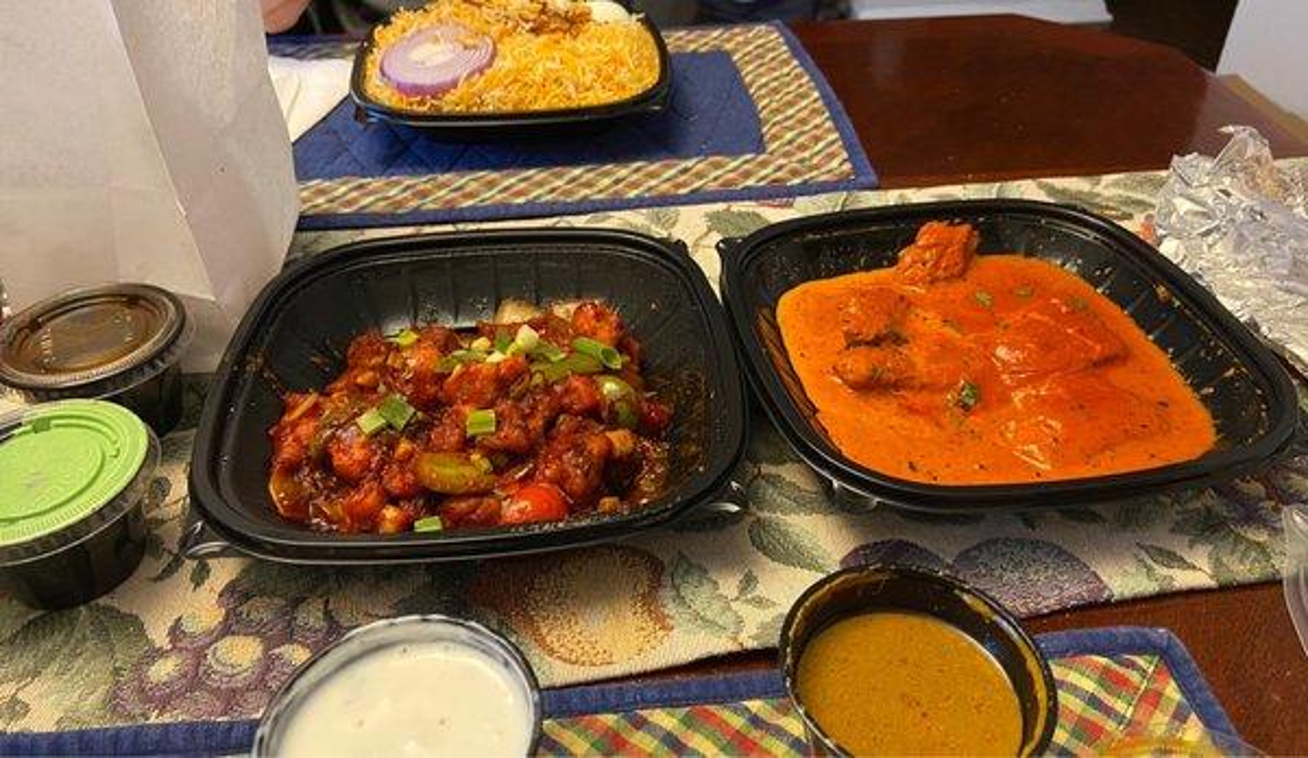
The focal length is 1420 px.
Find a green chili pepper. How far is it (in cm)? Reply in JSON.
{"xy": [452, 473], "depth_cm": 53.8}
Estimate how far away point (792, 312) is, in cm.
64.0
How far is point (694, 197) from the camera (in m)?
0.76
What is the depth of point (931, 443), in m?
0.57
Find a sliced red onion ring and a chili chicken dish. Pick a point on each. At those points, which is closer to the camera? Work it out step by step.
Sliced red onion ring: at (437, 59), depth ≈ 84.2 cm
Chili chicken dish: at (474, 428), depth ≈ 55.2 cm
Compare the depths: 55.2 < 84.2
Closer: chili chicken dish
